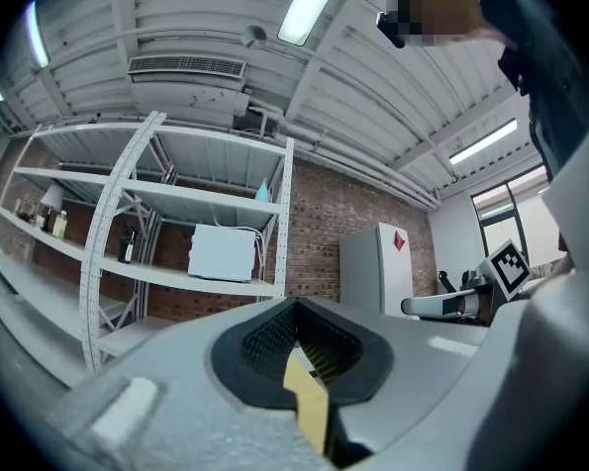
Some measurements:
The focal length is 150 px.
(1) which one closer to camera, pixel (197, 297) or pixel (386, 162)?
Solution: pixel (197, 297)
(2) am i right that pixel (179, 268) is further from camera than pixel (292, 278)
Answer yes or no.
Solution: no
(3) What is the Euclidean distance between pixel (400, 211) and pixel (386, 162)? In meters, please.
Solution: 0.92
(4) Given pixel (294, 110) and pixel (400, 211), return the one closer to the camera.
Solution: pixel (294, 110)
(5) Tell me how far into the scene pixel (274, 288) sits, measured from the camera. In meters, please.
Solution: 0.68
